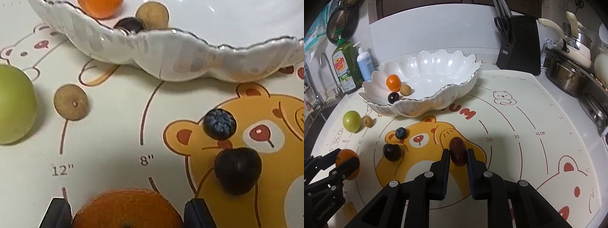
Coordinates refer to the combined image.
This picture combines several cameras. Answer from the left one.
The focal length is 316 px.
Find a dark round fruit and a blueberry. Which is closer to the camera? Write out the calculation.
Dark round fruit: at (237, 170), depth ≈ 15.9 cm
Blueberry: at (219, 121), depth ≈ 19.1 cm
Compare the depths: 15.9 < 19.1
Closer to the camera: dark round fruit
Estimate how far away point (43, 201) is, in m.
0.166
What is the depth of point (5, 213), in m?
0.160
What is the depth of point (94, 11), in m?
0.262
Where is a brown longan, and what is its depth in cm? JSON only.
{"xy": [153, 15], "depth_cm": 24.9}
